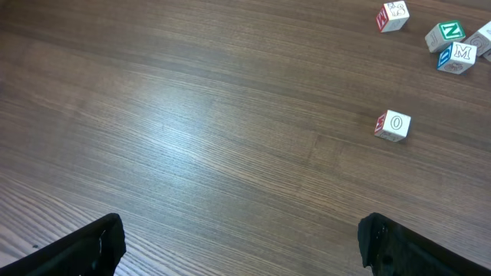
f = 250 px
* **TCP lateral offset to the pale numbered cube at (457, 56):** Right 30.3cm
* **gripper advance to level with the pale numbered cube at (457, 56):** 29.9cm
